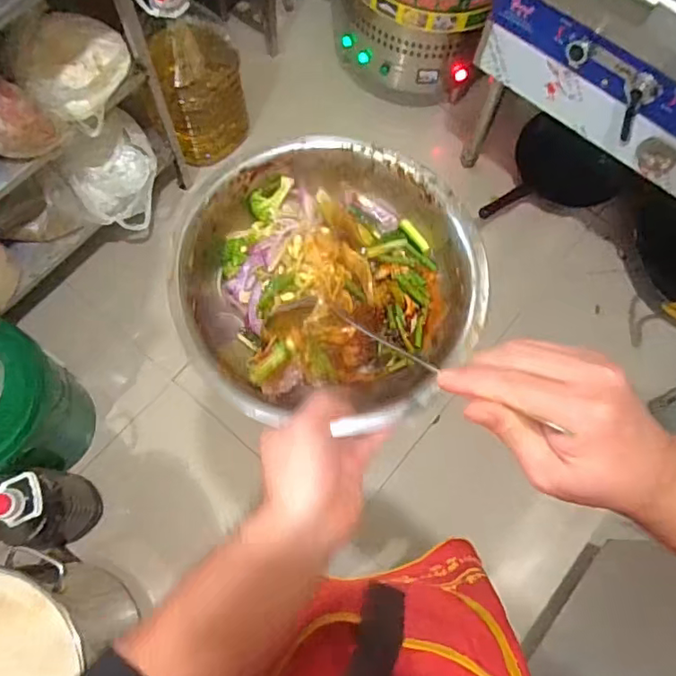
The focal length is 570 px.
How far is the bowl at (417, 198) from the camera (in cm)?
53.5
